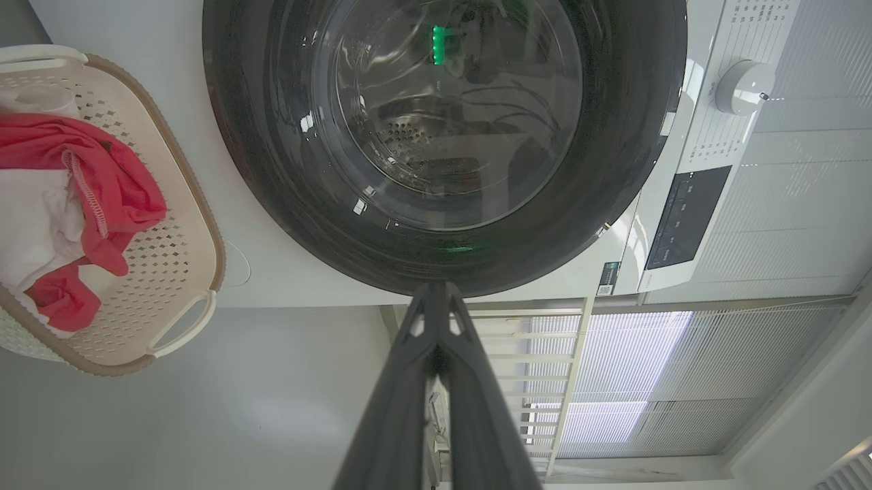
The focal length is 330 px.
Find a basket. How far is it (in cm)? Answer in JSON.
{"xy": [174, 254], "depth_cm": 44.2}
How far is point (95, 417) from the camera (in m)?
0.391
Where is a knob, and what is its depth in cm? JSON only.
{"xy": [746, 84], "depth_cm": 33.8}
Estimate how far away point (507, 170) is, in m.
0.412
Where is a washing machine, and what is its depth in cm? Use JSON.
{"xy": [431, 140], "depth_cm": 42.2}
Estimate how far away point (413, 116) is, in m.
0.413
